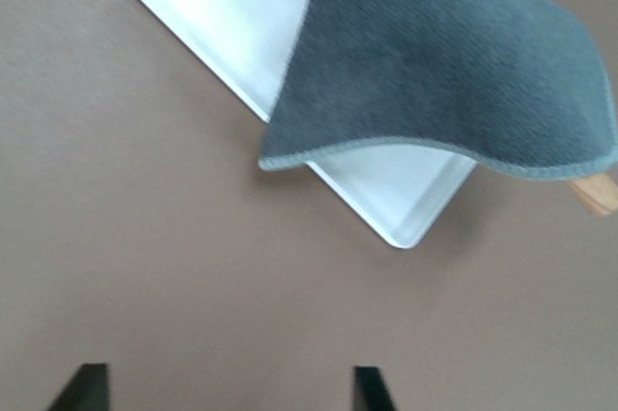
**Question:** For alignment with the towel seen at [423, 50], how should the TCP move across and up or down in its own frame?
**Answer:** 0.067 m right, 0.103 m up

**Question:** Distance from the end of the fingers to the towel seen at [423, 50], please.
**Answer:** 0.132 m

